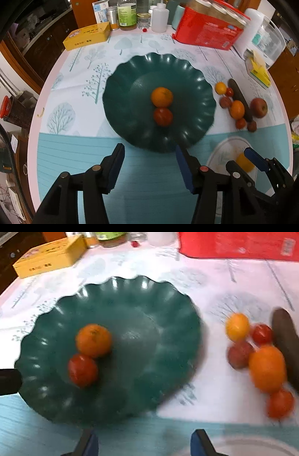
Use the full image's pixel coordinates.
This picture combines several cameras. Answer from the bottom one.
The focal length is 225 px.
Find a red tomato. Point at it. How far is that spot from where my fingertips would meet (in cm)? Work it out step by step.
Where the fingertips would meet: pixel (146, 437), depth ≈ 12.9 cm
Red tomato: pixel (82, 370), depth ≈ 23.3 cm
Ahead = object depth - fingertip depth = 23.3 - 12.9 = 10.4 cm
Right of the fingertips ≈ -6.7 cm
Down from the fingertips ≈ -4.3 cm
Straight-line distance = √(ahead² + right² + down²) = √(10.4² + (-6.7)² + (-4.3)²) = 13.1 cm
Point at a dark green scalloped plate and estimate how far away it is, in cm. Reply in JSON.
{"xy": [165, 343], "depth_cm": 26.4}
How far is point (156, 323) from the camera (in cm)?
28.8
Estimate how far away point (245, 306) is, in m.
0.289
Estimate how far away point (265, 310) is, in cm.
28.0
